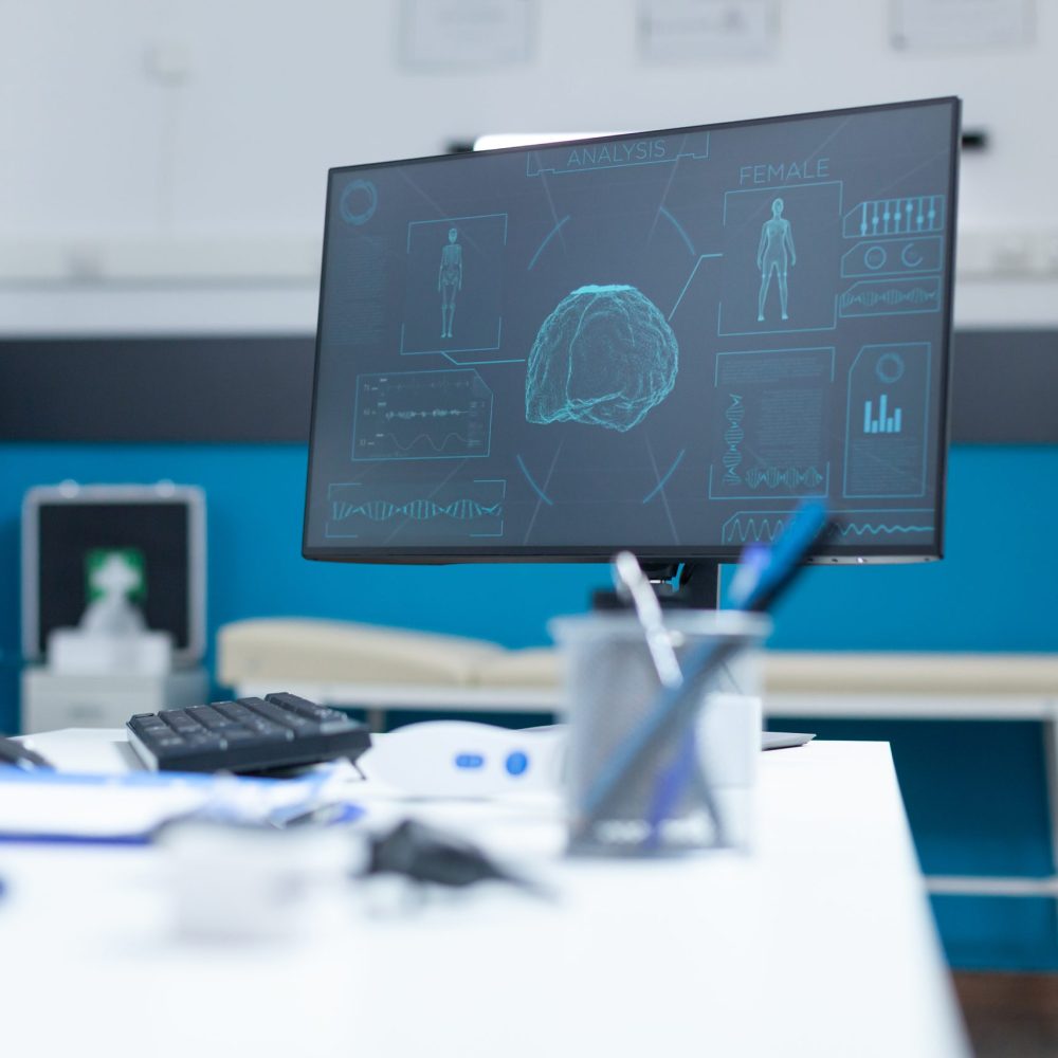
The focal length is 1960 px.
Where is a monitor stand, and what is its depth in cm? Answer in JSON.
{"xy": [706, 597], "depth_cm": 179.8}
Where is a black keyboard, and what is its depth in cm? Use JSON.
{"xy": [245, 735], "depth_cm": 149.9}
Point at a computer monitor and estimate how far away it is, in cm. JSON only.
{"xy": [641, 342], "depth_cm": 181.4}
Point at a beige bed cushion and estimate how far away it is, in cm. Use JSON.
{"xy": [346, 654], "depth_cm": 361.4}
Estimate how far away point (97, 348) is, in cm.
467.7
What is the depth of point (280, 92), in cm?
470.5
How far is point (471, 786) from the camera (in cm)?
141.6
